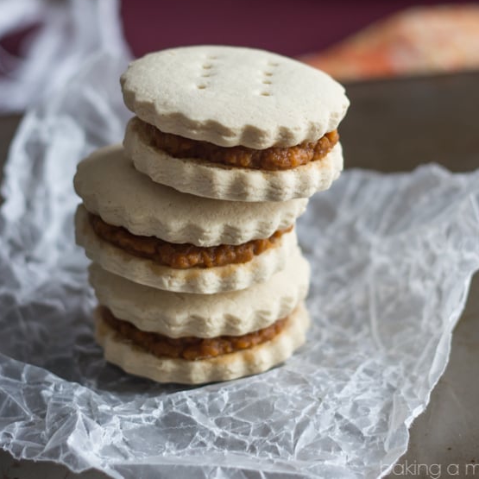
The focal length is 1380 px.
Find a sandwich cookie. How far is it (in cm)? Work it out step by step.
Pixel: (176, 230)
Endpoints: (79, 206), (288, 256)
Apparent span = sqrt((288 - 79)^2 + (256 - 206)^2) = 215 px
Real span ≈ 6.0 cm
Depth = focal length * real span / apparent span = 1380 * 6.0 / 215 = 38.5 cm
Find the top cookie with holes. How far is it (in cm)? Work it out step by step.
Pixel: (233, 123)
Endpoints: (126, 104), (338, 142)
Apparent span = sqrt((338 - 126)^2 + (142 - 104)^2) = 215 px
Real span ≈ 5.8 cm
Depth = focal length * real span / apparent span = 1380 * 5.8 / 215 = 37.2 cm
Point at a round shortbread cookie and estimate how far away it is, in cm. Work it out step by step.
Pixel: (173, 205)
Endpoints: (74, 183), (292, 224)
Apparent span = sqrt((292 - 74)^2 + (224 - 183)^2) = 222 px
Real span ≈ 6.1 cm
Depth = focal length * real span / apparent span = 1380 * 6.1 / 222 = 37.9 cm
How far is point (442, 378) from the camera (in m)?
0.40
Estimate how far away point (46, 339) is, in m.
0.42
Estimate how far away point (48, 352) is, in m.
0.41
